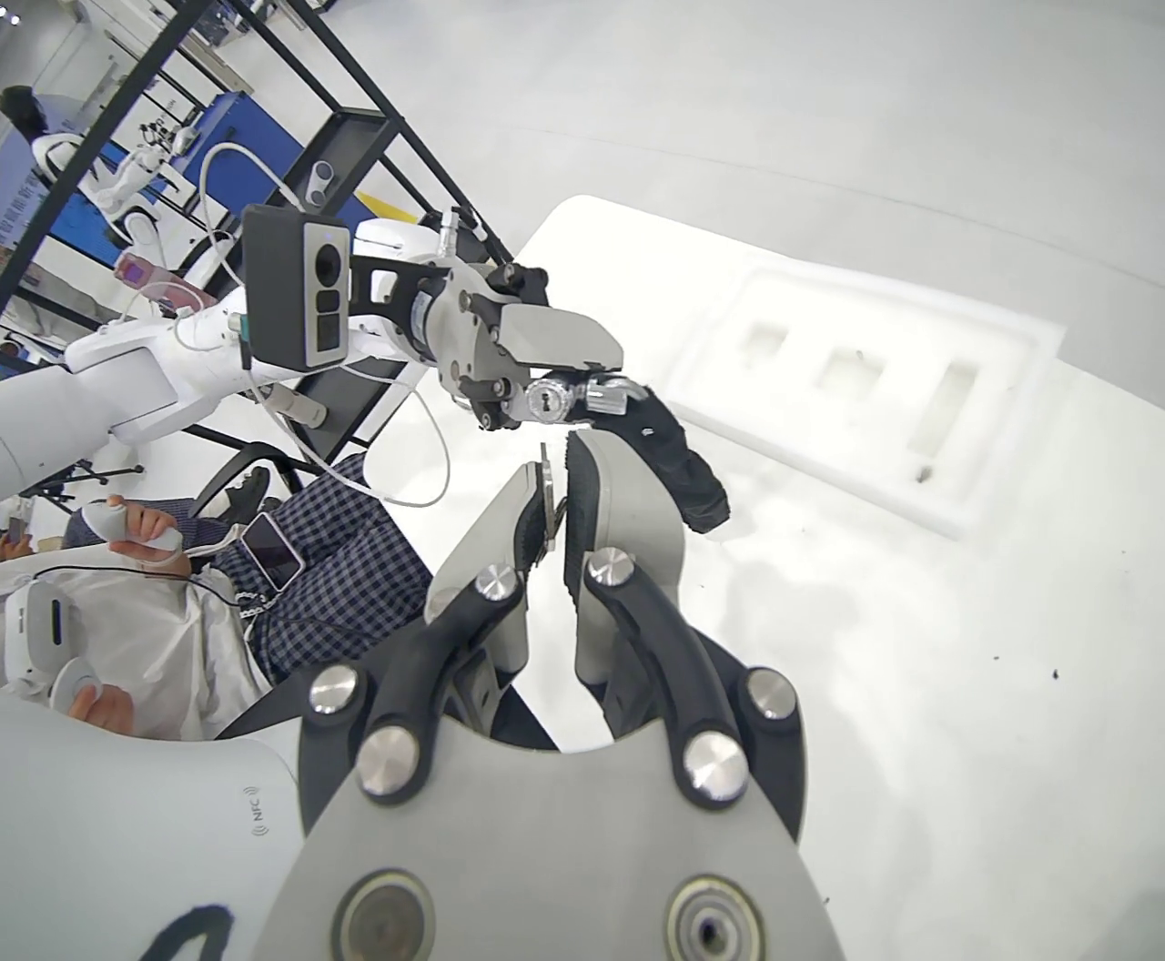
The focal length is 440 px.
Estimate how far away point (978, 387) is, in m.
0.363
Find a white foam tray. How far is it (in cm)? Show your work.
Location: (896, 391)
Endpoints: (720, 305), (1019, 438)
Span in pixels = √((1019 − 720)² + (438 − 305)²) = 327 px
True span ≈ 31.3 cm
Depth = focal length × true span ÷ span in pixels = 440 × 31.3 ÷ 327 = 42.1 cm
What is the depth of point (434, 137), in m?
2.225
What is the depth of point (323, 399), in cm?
125.3
